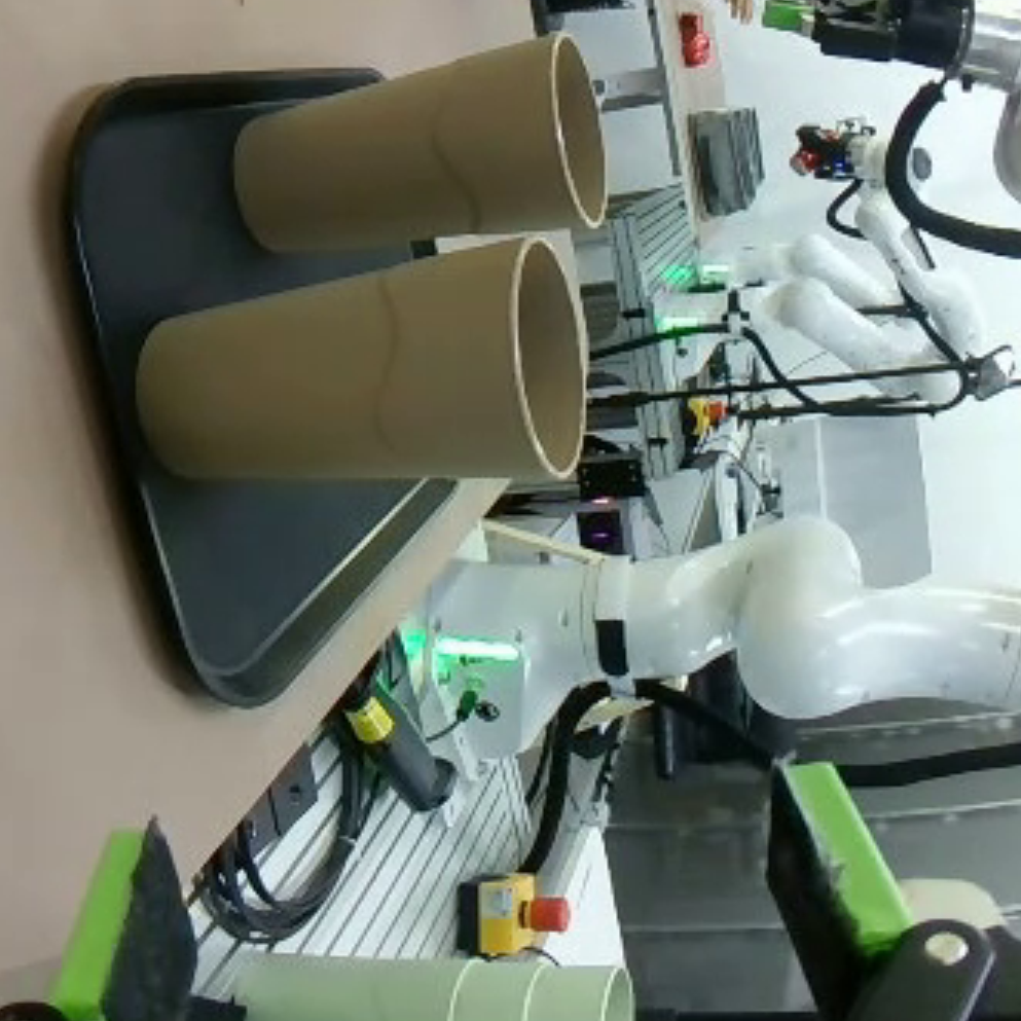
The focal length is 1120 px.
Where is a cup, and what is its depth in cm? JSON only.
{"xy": [482, 143], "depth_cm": 45.3}
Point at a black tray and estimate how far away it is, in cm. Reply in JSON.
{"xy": [254, 562], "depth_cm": 48.8}
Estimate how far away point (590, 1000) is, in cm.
59.1
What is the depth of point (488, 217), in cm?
48.0
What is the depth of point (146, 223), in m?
0.432
